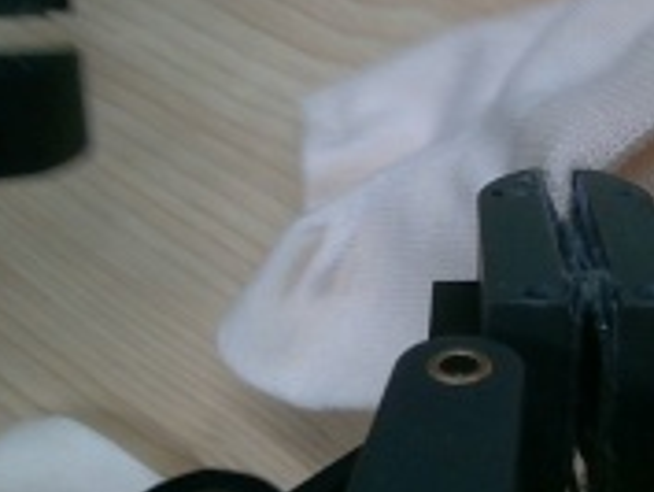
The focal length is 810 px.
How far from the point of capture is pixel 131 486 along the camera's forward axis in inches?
6.29

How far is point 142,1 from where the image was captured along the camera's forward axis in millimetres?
230

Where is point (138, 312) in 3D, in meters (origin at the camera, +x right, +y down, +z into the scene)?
(-0.038, 0.014, 0.182)

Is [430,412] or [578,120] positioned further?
[578,120]

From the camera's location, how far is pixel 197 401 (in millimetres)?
166

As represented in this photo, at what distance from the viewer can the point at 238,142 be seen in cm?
19.3

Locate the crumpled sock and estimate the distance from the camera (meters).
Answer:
(526, 123), 0.129 meters

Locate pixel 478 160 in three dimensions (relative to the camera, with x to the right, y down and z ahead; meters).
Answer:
(0.027, -0.015, 0.142)

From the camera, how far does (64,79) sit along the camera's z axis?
15.2 cm

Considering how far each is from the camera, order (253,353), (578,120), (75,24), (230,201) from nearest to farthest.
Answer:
(578,120) < (253,353) < (230,201) < (75,24)

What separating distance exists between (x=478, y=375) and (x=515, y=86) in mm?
98

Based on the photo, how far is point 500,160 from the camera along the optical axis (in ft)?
0.448

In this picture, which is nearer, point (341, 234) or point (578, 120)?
point (578, 120)

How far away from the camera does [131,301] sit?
0.606ft

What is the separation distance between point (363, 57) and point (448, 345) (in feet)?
0.432

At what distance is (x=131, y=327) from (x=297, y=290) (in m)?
0.054

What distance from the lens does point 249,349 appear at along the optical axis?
14.0 centimetres

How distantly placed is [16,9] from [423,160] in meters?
0.118
